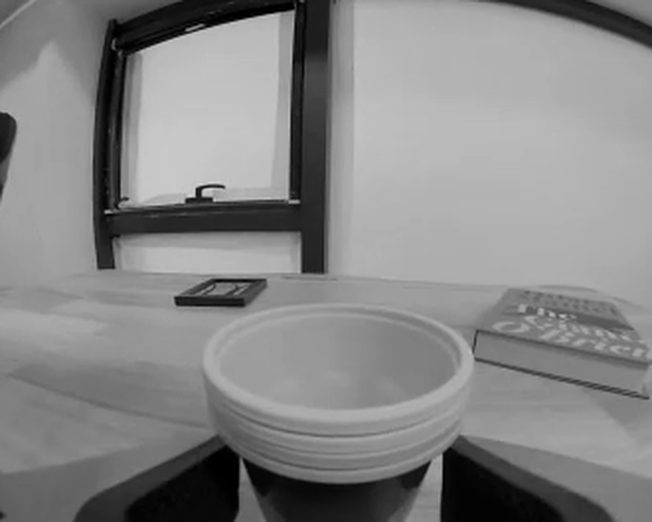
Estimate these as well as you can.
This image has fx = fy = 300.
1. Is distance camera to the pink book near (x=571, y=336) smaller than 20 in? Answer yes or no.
yes
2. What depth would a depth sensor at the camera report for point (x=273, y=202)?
Point (x=273, y=202) sits about 39.5 in away.
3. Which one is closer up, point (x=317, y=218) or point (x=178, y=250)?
Looks like point (x=317, y=218).
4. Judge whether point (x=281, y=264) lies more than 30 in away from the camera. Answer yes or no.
yes
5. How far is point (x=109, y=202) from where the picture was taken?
About 43.3 in.
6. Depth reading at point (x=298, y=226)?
Point (x=298, y=226) sits about 38.6 in away.
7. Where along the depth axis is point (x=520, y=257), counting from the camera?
Its depth is about 36.8 in.
